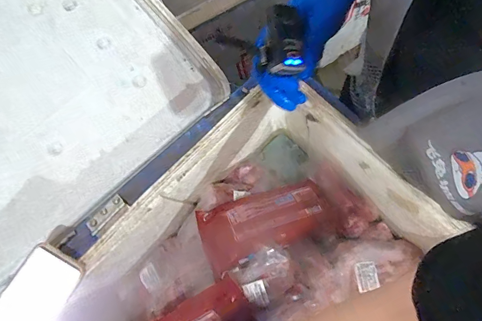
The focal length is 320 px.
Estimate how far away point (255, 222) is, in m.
0.596
